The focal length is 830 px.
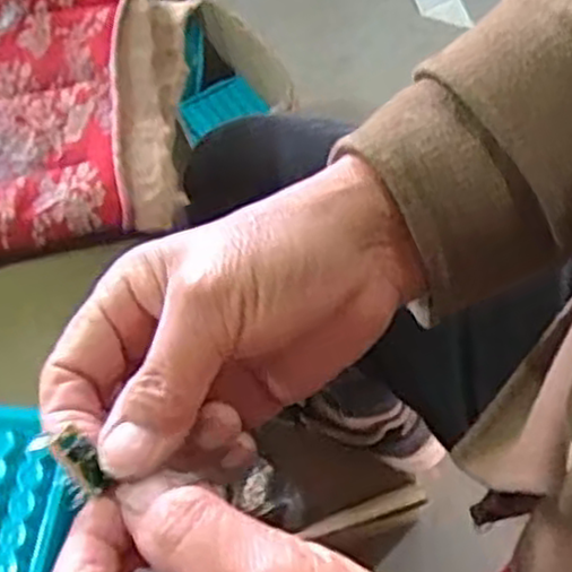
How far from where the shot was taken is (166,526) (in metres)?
0.23

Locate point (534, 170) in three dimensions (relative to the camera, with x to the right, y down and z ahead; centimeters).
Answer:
(8.7, -4.1, 28.6)

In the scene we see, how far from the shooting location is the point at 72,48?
436 mm

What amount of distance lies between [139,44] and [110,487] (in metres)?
0.27

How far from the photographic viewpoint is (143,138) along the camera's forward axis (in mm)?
405

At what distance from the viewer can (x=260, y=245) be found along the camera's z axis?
25.9 centimetres

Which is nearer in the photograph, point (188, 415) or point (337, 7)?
point (188, 415)

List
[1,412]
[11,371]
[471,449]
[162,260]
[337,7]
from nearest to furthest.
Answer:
1. [162,260]
2. [1,412]
3. [11,371]
4. [471,449]
5. [337,7]

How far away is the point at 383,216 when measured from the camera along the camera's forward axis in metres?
0.28

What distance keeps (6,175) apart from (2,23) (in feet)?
0.32

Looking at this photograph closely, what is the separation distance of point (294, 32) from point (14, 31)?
0.93 metres

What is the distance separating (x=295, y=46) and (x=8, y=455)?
1.08 meters

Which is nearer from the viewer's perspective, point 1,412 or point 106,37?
point 1,412

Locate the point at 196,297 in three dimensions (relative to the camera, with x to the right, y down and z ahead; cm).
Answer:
(-2.7, 0.3, 25.2)

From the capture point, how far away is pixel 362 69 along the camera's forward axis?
1.37 m

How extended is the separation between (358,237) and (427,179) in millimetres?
31

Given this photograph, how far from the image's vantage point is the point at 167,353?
0.820ft

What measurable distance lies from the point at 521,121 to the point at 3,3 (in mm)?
306

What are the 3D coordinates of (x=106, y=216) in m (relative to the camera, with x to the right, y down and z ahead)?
(-0.083, -0.033, 0.391)

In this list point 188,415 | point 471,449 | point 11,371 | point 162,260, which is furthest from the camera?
point 471,449

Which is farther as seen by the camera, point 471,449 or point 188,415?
point 471,449

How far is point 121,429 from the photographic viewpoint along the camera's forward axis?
0.25 m

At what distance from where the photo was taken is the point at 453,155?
28.0 cm
